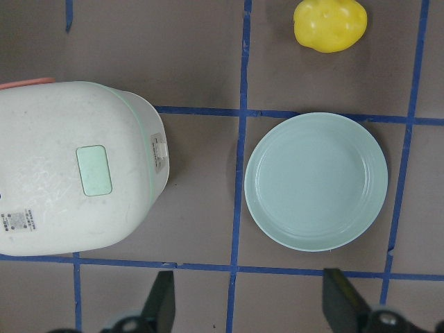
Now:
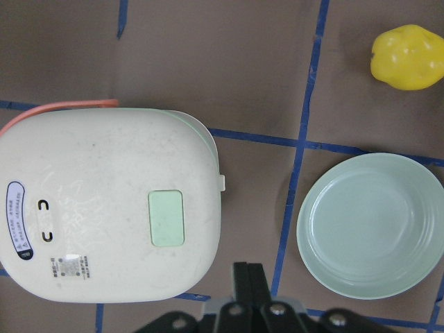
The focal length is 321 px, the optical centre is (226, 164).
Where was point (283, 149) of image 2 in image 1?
[227, 119]
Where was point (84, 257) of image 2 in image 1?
[28, 211]
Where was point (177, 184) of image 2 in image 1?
[99, 140]
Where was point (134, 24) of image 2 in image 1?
[80, 17]
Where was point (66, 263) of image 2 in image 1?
[14, 218]
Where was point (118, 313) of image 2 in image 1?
[95, 285]
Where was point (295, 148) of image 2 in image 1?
[238, 117]
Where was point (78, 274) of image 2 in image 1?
[25, 226]
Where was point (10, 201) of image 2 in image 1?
out of view
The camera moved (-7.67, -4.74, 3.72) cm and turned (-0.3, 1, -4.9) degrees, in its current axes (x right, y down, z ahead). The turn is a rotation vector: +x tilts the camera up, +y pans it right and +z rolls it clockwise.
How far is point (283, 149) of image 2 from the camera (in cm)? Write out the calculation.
Same point in image 1: (227, 119)
Lens distortion: small
Corrected for the turn = (227, 119) rotated by (0.3, -1, 4.9) degrees = (225, 117)
Shift in x = 225 - 283 = -58 px
Pixels from centre = 225 - 226 = -1 px
Depth = (focal length * move right - pixels from centre * move ahead) / shift = (321 * (-7.67) - (-1) * 3.72) / (-58) = (-2462.07 - (-3.72)) / (-58) = -2458.35 / (-58) = 42.4 cm
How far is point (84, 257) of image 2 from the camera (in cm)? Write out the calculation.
Same point in image 1: (28, 211)
Lens distortion: small
Corrected for the turn = (28, 211) rotated by (0.3, -1, 4.9) degrees = (17, 192)
Shift in x = 17 - 84 = -67 px
Pixels from centre = 17 - 226 = -209 px
Depth = (focal length * move right - pixels from centre * move ahead) / shift = (321 * (-7.67) - (-209) * 3.72) / (-67) = (-2462.07 - (-777.48)) / (-67) = -1684.59 / (-67) = 25.1 cm
